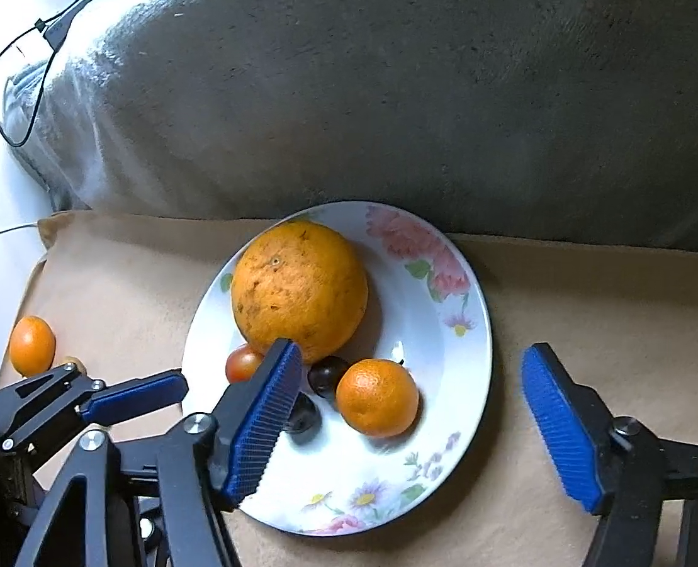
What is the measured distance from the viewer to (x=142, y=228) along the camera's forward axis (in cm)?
36.8

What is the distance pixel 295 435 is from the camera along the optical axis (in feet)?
0.67

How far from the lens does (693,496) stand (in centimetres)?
5.1

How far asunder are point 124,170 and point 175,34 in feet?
0.48

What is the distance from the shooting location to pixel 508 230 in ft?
0.61

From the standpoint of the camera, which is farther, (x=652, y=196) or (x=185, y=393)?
(x=185, y=393)

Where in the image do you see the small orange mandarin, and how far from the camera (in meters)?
[376, 398], 0.162 meters

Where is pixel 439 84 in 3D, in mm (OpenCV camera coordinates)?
(30, -69, 120)

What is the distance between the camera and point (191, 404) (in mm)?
212

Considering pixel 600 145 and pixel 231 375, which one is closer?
pixel 600 145

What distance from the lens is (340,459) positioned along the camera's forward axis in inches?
7.17

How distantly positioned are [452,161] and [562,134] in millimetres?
51

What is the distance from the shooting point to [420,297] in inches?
7.64

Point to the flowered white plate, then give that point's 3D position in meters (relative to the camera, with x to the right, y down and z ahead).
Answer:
[457, 454], at (0.041, 0.069, 0.140)

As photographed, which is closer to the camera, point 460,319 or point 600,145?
point 600,145

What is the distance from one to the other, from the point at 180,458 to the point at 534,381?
3.89 inches

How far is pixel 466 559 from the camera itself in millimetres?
143

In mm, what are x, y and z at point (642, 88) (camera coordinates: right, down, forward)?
(89, -60, 83)

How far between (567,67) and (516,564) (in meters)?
0.20
